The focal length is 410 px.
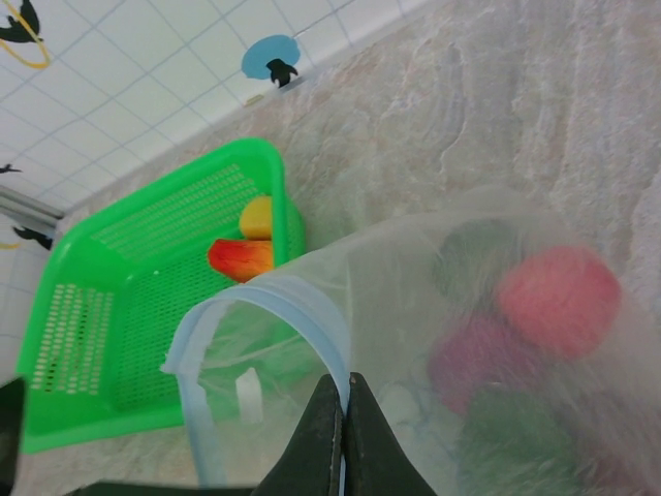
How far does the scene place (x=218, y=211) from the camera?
481 millimetres

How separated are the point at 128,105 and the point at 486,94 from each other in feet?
1.696

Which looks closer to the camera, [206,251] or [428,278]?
[428,278]

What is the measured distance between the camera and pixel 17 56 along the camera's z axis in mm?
527

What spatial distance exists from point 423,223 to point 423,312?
3.48 inches

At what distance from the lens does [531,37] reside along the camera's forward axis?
15.86 inches

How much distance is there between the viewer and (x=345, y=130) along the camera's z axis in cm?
48.2

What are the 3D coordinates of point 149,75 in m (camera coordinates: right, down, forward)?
(-0.265, -0.247, 0.573)

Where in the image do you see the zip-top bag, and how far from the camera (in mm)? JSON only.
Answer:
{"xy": [485, 222], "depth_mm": 358}

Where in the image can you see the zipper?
(310, 308)

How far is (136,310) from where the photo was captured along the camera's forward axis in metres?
0.542

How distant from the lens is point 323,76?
540mm

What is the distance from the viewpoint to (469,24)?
1.478 feet

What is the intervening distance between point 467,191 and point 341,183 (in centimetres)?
14.2

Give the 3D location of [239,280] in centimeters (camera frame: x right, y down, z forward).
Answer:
(-10.3, 3.4, 43.7)

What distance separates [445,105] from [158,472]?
49.6cm

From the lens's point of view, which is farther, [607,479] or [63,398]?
[63,398]

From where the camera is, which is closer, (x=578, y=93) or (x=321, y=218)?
(x=578, y=93)

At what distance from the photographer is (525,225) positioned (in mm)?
338
